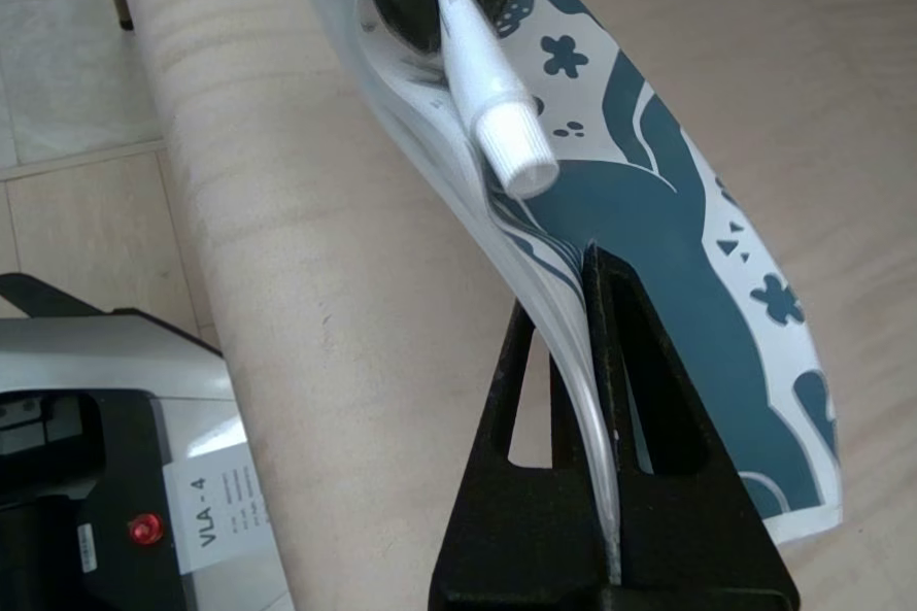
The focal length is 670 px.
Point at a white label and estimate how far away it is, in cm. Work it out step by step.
Location: (212, 486)
Edge pixels: (200, 455), (228, 559)
Apparent size = √((228 - 200)² + (559 - 455)²) = 108 px
Real size ≈ 10.3 cm
Distance from the camera = focal length · real size / apparent size = 670 · 10.3 / 108 = 63.9 cm
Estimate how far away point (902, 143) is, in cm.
25.3
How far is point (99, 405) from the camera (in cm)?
65.7
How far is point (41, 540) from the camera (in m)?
0.623
